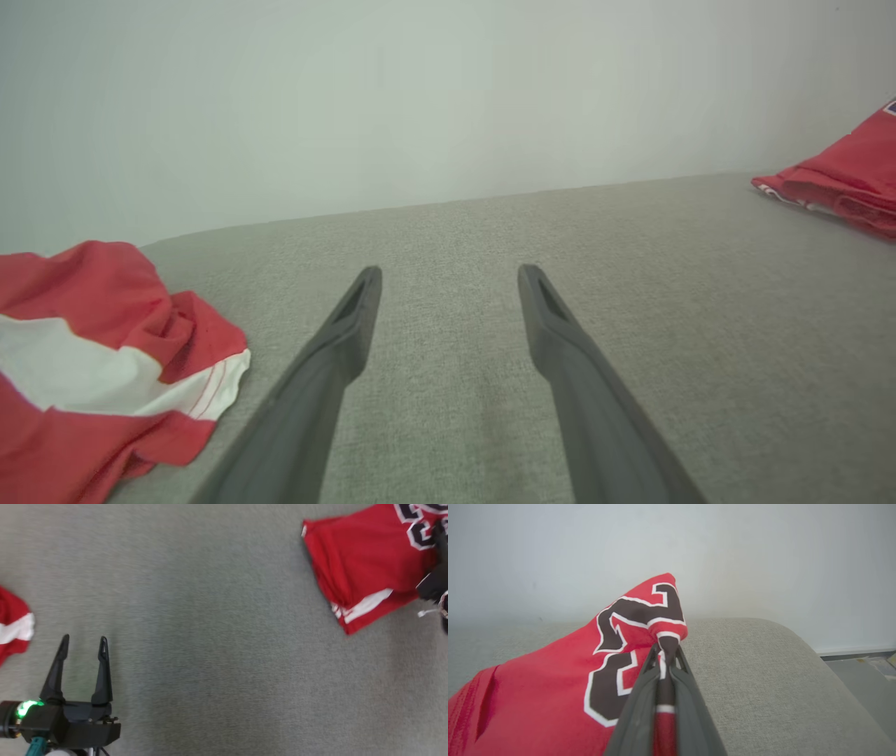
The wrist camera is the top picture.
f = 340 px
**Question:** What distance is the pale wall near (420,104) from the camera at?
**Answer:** Roughly 45.5 cm

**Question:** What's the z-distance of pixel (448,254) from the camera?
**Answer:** Roughly 25.3 cm

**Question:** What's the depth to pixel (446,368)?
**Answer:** Roughly 17.0 cm

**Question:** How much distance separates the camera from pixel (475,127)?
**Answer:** Roughly 47.9 cm

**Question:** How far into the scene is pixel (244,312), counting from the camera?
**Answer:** Roughly 21.7 cm

